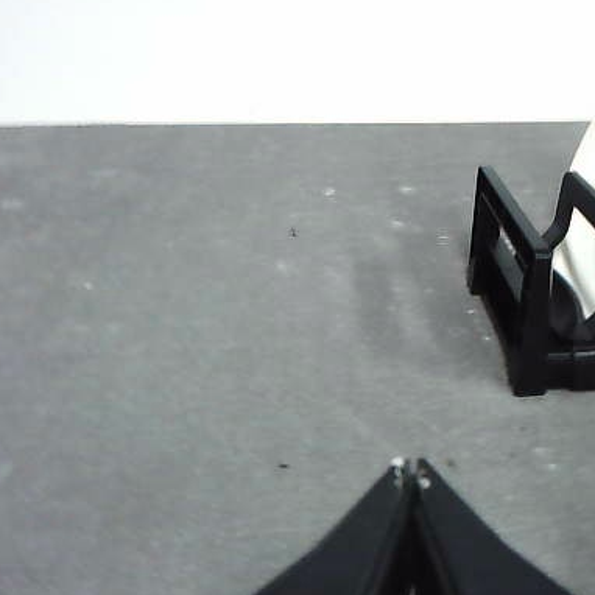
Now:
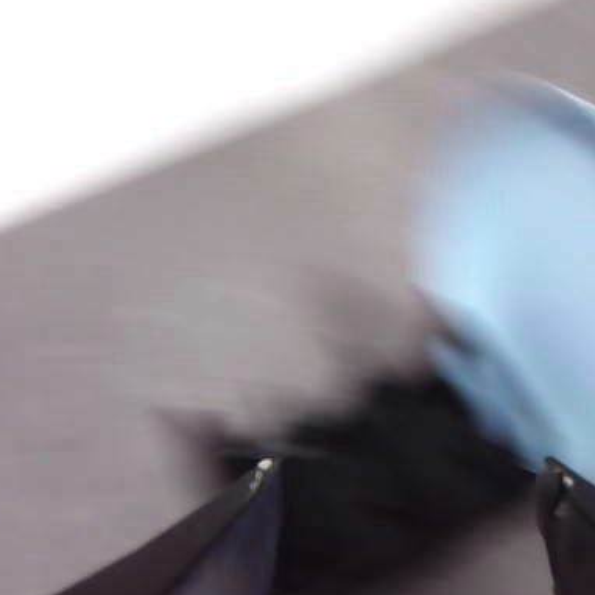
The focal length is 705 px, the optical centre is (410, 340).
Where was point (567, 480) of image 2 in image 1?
on the gripper
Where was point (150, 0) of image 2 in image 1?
out of view
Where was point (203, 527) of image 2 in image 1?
on the gripper
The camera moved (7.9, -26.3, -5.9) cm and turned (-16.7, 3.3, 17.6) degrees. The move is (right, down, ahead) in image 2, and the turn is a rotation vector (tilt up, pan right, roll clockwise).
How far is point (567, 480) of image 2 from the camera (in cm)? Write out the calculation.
Match in image 1: it moves with the camera, so can't triangulate
Depth by eye ≈ 11.8 cm
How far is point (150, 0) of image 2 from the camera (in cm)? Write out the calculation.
Match in image 1: out of view, so can't triangulate
Depth by eye ≈ 62.2 cm
